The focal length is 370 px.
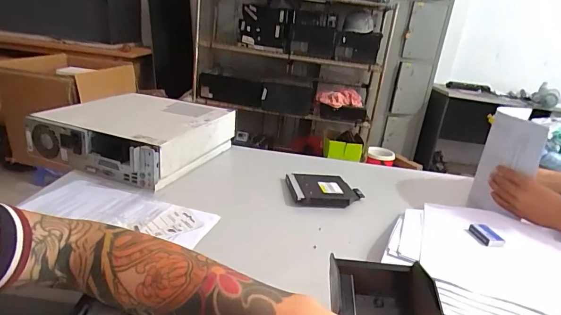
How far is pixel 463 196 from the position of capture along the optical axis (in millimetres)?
952

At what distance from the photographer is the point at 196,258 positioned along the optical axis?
0.316 meters

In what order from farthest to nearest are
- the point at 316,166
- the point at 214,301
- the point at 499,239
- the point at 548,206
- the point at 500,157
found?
the point at 316,166
the point at 500,157
the point at 548,206
the point at 499,239
the point at 214,301

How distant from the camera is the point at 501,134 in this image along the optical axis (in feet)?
2.630

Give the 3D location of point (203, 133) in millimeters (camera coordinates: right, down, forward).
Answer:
(-183, -57, 879)

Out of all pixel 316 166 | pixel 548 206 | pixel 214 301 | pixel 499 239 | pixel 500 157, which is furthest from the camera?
pixel 316 166

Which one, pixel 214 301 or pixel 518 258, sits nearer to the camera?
pixel 214 301

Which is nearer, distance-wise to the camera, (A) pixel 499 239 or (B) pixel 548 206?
(A) pixel 499 239

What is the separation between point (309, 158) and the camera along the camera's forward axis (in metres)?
1.056

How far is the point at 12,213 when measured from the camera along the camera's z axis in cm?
30.7

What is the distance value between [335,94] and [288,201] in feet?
7.334

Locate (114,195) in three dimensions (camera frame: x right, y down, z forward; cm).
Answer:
(-32.8, 7.6, 72.6)

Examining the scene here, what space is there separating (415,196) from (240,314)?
0.739 m

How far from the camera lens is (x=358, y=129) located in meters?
2.854

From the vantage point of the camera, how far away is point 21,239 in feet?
0.976

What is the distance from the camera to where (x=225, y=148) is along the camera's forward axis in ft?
3.285

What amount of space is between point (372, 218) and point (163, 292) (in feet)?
1.897

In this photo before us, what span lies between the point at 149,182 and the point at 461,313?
0.587m

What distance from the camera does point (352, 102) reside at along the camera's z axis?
2910mm

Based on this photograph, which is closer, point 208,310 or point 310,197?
point 208,310

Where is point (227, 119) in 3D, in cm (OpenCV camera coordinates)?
(-14.1, -10.1, 97.7)

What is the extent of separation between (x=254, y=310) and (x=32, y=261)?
186 millimetres

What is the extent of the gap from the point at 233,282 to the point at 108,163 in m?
0.595
